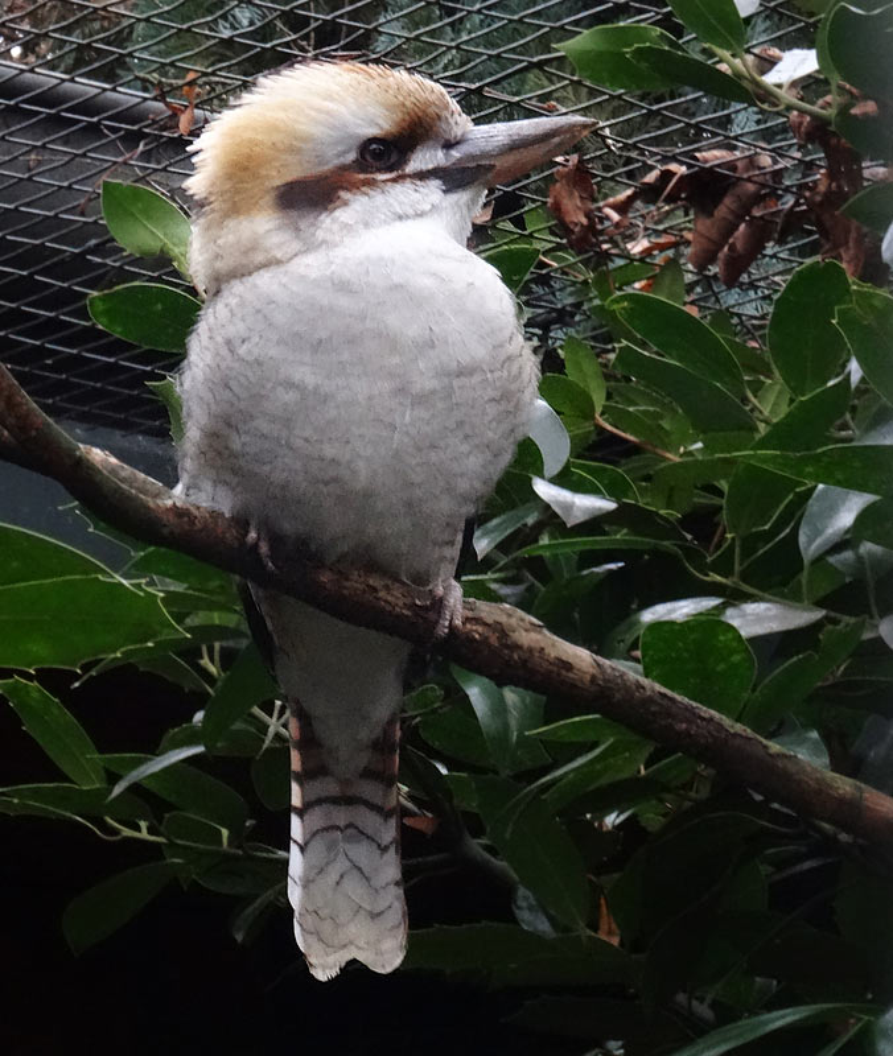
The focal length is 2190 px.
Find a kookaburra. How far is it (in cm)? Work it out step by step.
Location: (352, 419)
Edge pixels: (332, 973), (358, 69)
Apparent span = sqrt((358 - 332)^2 + (973 - 69)^2) = 904 px
Physical span ≈ 35.0 cm
Distance from the camera = focal length * physical span / apparent span = 2190 * 35.0 / 904 = 84.8 cm
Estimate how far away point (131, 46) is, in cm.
96.8
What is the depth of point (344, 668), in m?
0.90
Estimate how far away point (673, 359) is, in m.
0.81
